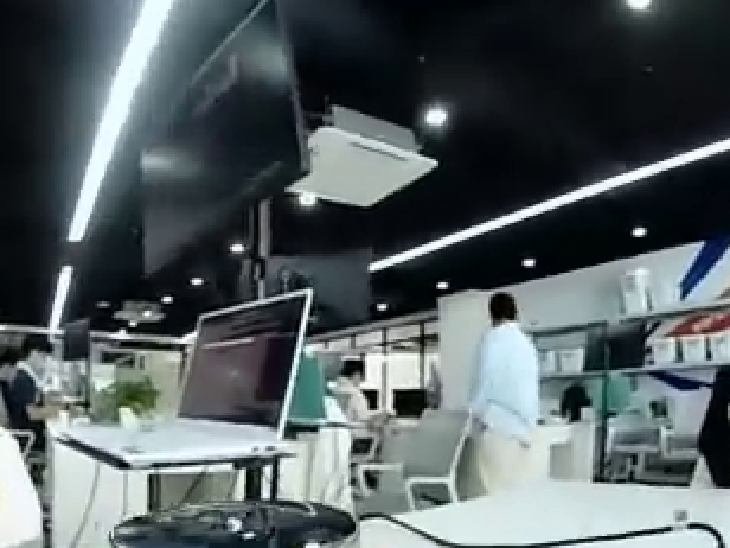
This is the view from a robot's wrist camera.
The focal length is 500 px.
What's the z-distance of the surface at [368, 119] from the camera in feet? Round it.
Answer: 10 feet
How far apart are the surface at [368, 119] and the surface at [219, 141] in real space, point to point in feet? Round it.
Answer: 8 feet
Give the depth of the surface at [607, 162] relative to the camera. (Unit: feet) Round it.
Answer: 13 feet
